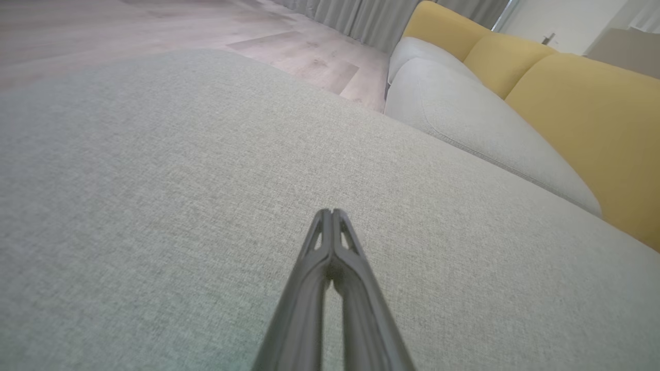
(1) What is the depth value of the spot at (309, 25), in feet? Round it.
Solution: 9
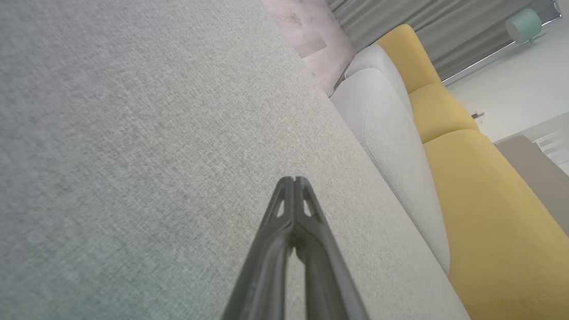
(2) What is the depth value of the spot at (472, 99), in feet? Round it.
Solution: 8
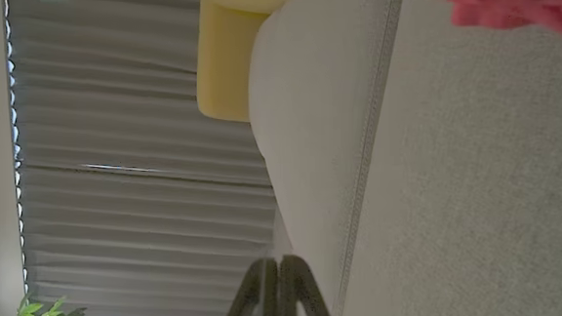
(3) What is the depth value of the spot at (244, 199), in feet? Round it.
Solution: 13
